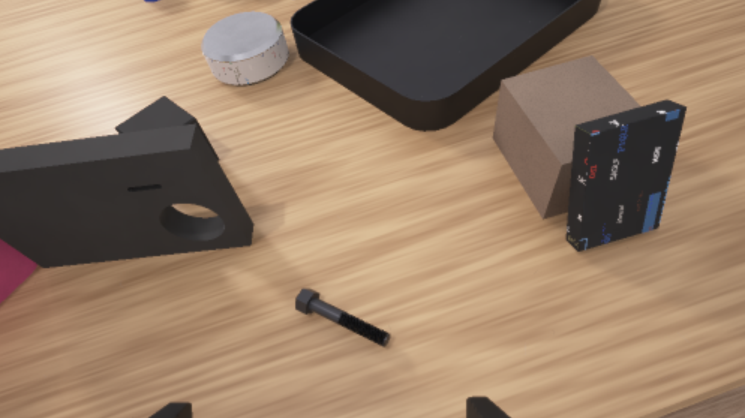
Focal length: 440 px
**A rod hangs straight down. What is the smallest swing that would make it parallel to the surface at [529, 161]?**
Approx. 0 deg.

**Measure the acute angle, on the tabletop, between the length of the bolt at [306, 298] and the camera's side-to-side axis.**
Approx. 30 deg.

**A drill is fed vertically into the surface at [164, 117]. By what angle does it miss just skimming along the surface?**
Approx. 90 deg.

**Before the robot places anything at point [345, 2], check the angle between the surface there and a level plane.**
Approx. 89 deg.

